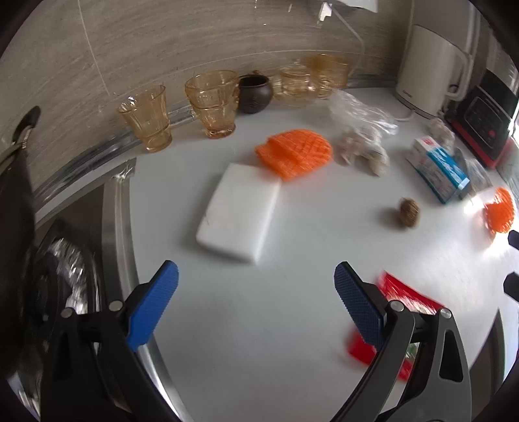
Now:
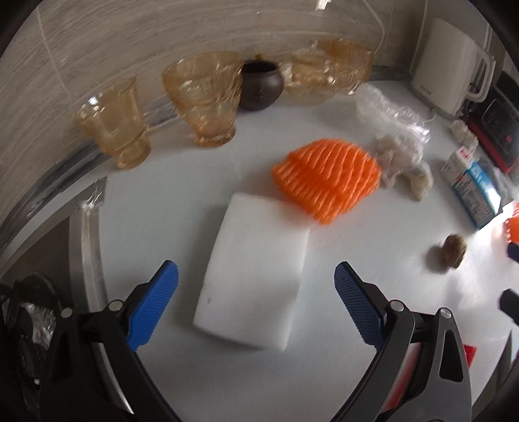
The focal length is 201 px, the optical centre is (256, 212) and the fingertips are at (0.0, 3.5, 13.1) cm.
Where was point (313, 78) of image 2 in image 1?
[296, 88]
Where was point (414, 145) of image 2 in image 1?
[371, 134]
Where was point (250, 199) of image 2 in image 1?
[240, 166]
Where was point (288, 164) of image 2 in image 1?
[266, 144]
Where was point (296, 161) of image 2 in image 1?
[271, 142]
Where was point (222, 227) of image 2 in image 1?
[220, 183]
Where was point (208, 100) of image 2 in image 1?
[216, 104]
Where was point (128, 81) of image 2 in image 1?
[159, 88]
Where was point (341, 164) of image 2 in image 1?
[301, 143]
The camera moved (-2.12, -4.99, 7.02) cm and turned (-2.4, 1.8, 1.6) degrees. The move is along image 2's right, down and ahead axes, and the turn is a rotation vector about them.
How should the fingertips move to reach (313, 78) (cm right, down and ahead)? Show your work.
Same point in image 1: (296, 88)
Lens distortion: too large to triangulate
Depth by eye ≈ 21.3 cm
Right of the camera ≈ 7.5 cm
Down from the camera ≈ -17.5 cm
From the fingertips = (right, down, depth) − fingertips = (7.5, -17.5, 21.3) − (0.0, 3.5, 13.1) = (7.5, -21.0, 8.2) cm
If I closed now, would that point be between the fingertips? no
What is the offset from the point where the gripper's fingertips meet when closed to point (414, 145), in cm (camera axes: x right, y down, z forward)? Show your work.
Same point in image 1: (371, 134)
Lens distortion: too large to triangulate
Depth by eye ≈ 15.7 cm
Right of the camera ≈ 17.1 cm
Down from the camera ≈ -7.1 cm
From the fingertips = (right, down, depth) − fingertips = (17.1, -7.1, 15.7) − (0.0, 3.5, 13.1) = (17.1, -10.6, 2.6) cm
If I closed now, would that point be between the fingertips? no
